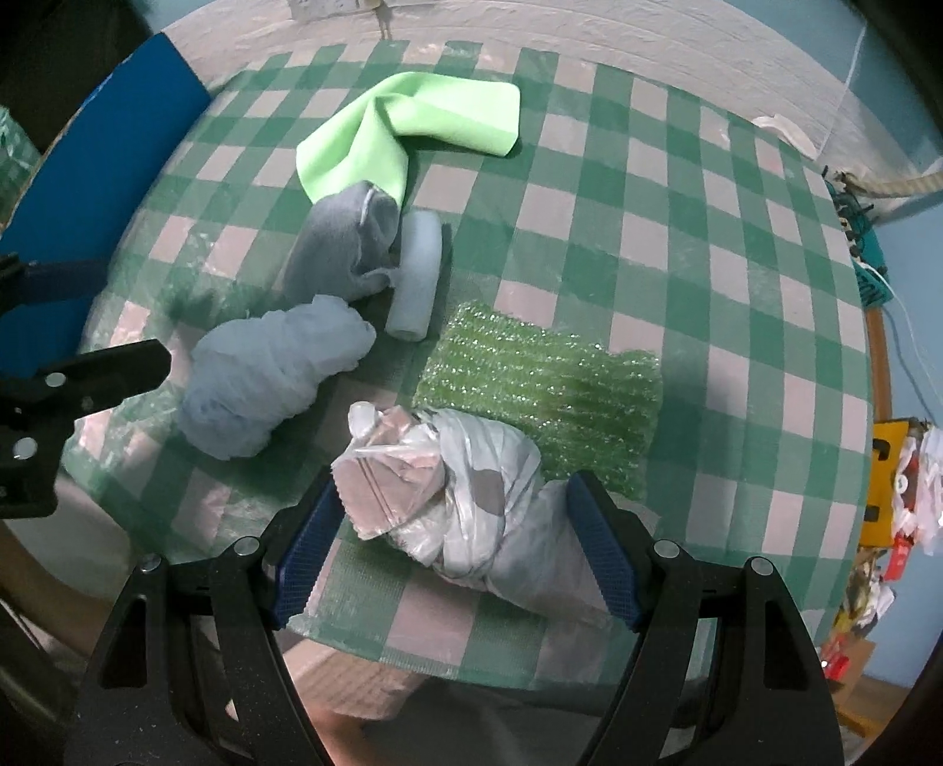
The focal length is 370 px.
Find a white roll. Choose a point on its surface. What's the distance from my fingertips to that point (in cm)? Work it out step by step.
Where the fingertips would meet: at (458, 482), depth ≈ 12.9 cm
White roll: at (416, 274), depth ≈ 16.3 cm
Ahead = object depth − fingertip depth = 16.3 − 12.9 = 3.4 cm
Right of the fingertips ≈ -1.9 cm
Down from the fingertips ≈ -8.6 cm
Distance = √(ahead² + right² + down²) = √(3.4² + (-1.9)² + (-8.6)²) = 9.4 cm
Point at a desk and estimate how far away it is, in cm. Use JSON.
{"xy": [678, 247], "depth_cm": 17.4}
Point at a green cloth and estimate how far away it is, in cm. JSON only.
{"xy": [406, 129], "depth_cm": 17.6}
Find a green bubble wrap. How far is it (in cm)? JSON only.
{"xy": [548, 383], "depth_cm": 14.8}
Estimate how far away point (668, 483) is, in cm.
14.6
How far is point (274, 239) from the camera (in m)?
0.185
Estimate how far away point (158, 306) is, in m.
0.173
